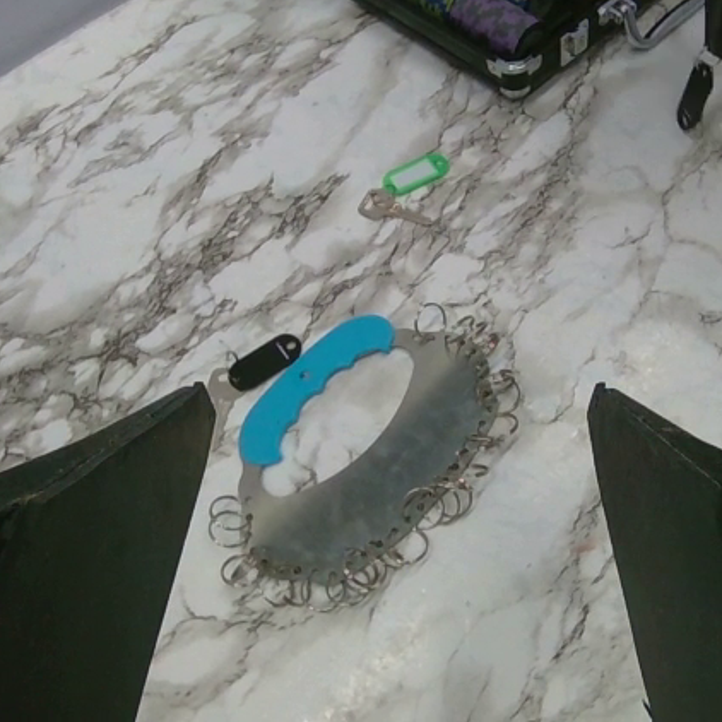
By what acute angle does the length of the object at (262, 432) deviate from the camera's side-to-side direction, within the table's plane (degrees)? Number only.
44
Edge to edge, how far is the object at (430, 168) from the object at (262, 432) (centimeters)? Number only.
9.8
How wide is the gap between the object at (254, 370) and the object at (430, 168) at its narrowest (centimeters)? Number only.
12.3
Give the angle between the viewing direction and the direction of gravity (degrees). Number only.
28
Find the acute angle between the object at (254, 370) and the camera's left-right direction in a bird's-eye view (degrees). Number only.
33
